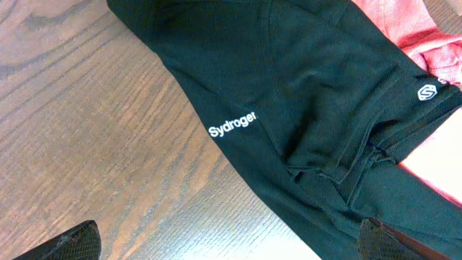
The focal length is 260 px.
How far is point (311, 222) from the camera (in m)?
0.301
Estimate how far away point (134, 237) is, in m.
0.308
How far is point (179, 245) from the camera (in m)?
0.309
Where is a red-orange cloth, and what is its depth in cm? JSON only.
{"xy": [440, 51], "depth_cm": 28.8}
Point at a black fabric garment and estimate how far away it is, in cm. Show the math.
Location: (318, 105)
Edge pixels: (250, 185), (390, 42)
Span in pixels = √((390 - 250)² + (185 - 42)²) = 200 px
True span ≈ 22.3 cm
Depth = focal length · true span / span in pixels = 260 · 22.3 / 200 = 29.0 cm
